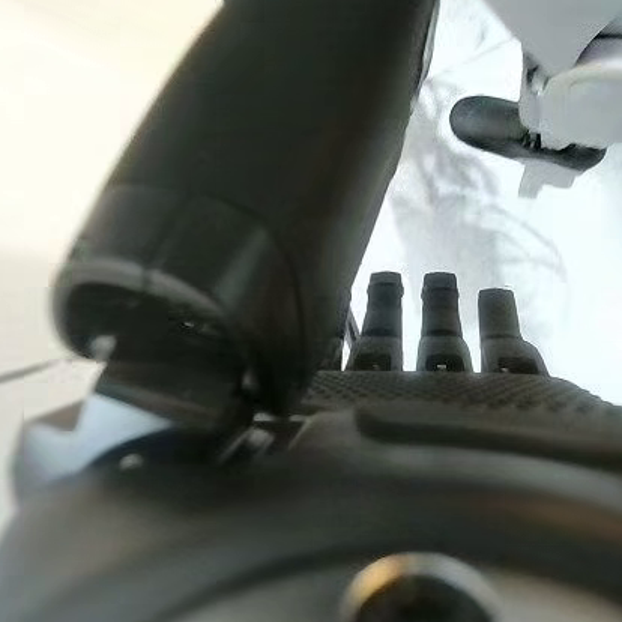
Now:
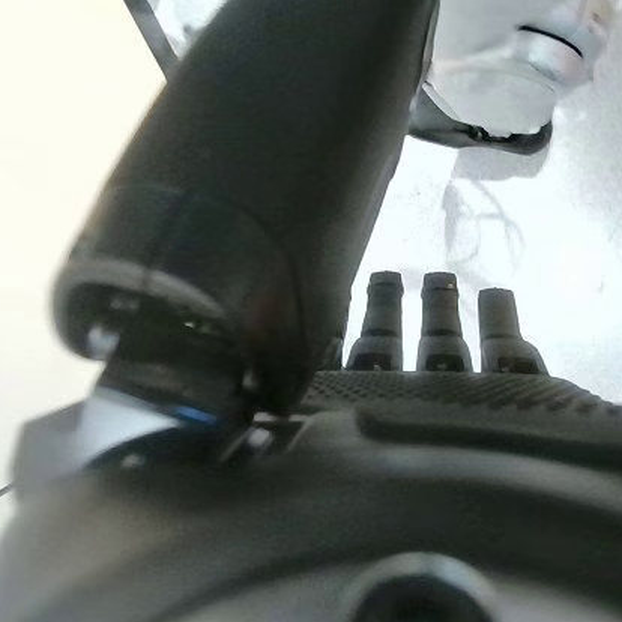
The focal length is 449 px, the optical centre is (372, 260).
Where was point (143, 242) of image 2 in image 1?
on the gripper
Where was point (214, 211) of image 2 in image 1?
on the gripper
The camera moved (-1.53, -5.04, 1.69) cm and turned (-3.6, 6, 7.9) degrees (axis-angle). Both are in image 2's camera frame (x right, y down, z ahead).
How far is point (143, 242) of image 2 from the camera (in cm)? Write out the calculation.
Match in image 1: it moves with the camera, so can't triangulate
Estimated depth ≈ 4.8 cm
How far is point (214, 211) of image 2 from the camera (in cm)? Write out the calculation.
Match in image 1: it moves with the camera, so can't triangulate
Estimated depth ≈ 5.0 cm
